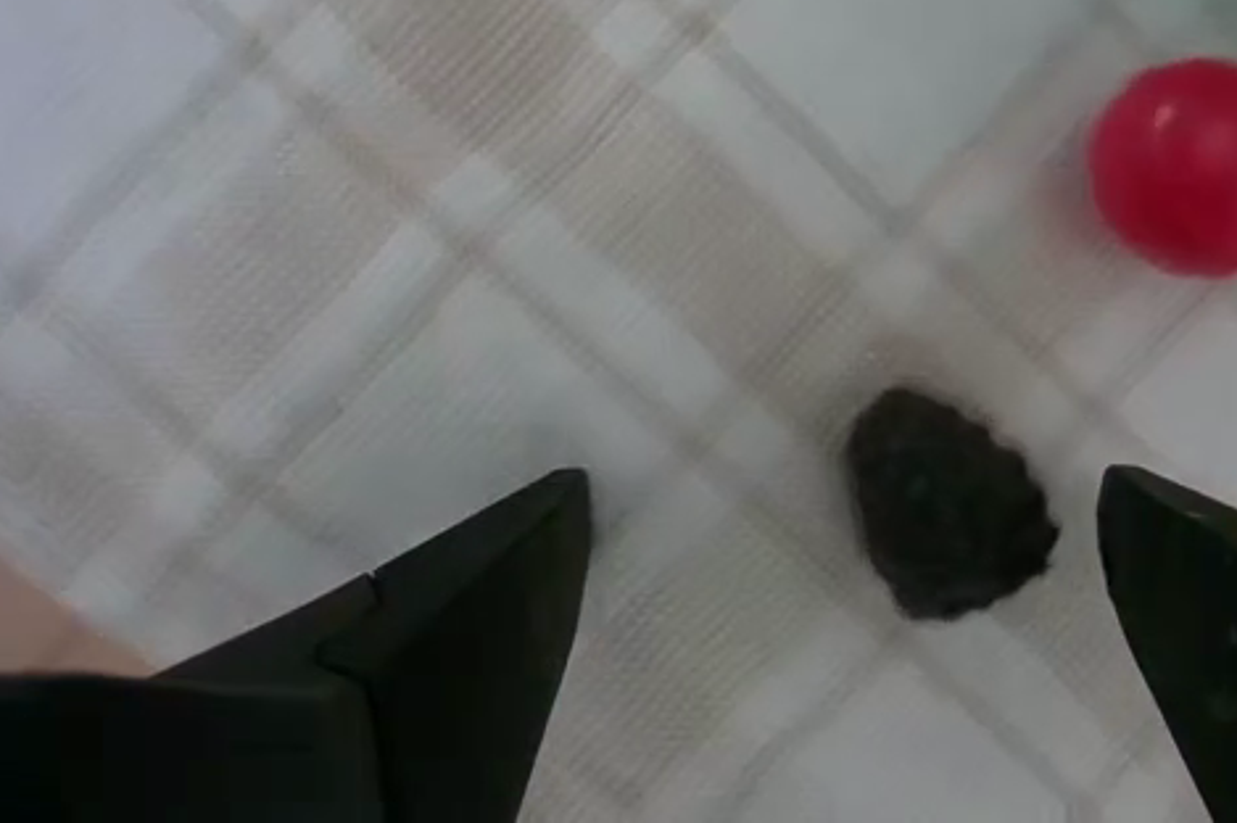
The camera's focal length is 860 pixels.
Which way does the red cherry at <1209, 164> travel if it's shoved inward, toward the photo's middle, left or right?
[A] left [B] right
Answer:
A
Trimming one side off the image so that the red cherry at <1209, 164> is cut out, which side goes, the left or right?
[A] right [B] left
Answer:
A
